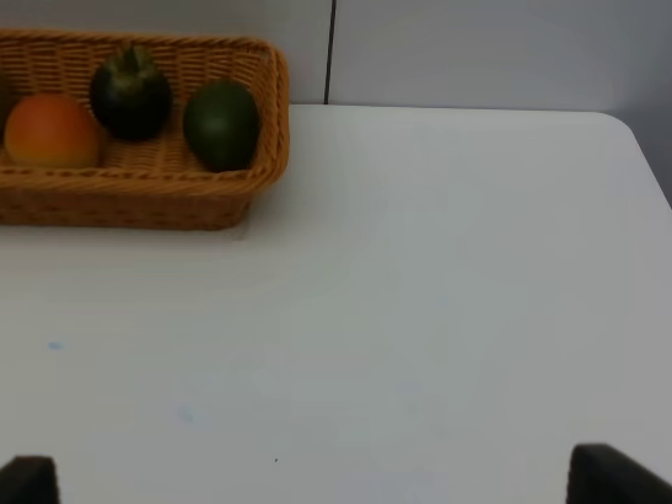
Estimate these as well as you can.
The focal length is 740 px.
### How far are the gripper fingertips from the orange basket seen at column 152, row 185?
Approx. 39.0 cm

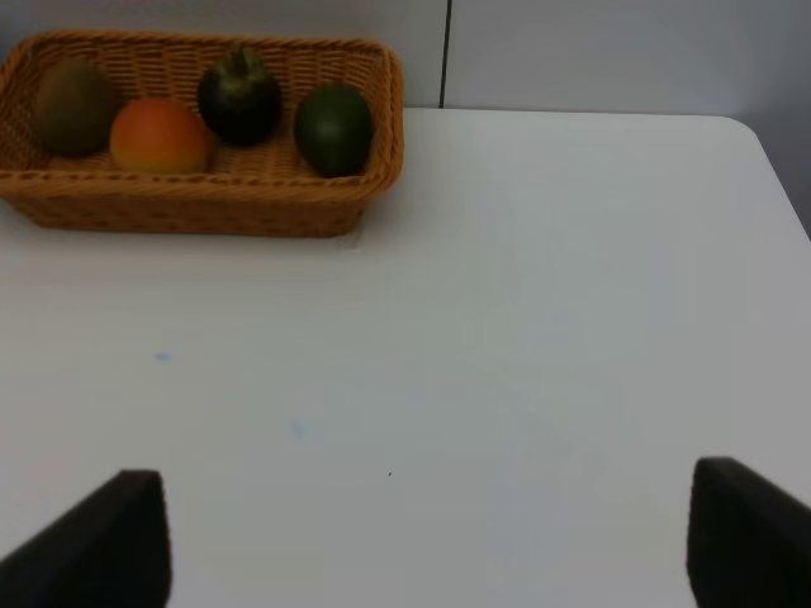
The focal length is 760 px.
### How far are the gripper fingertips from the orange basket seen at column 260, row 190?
Approx. 39.0 cm

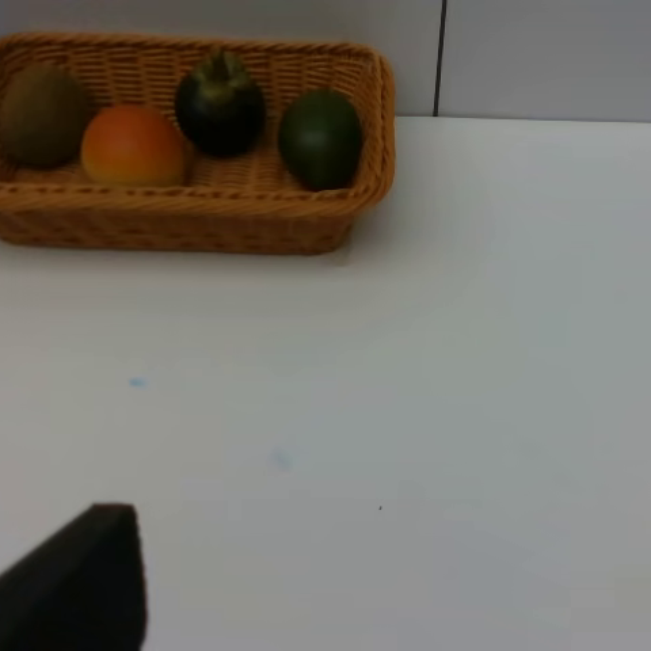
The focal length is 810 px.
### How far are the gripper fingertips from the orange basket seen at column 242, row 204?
Approx. 39.2 cm

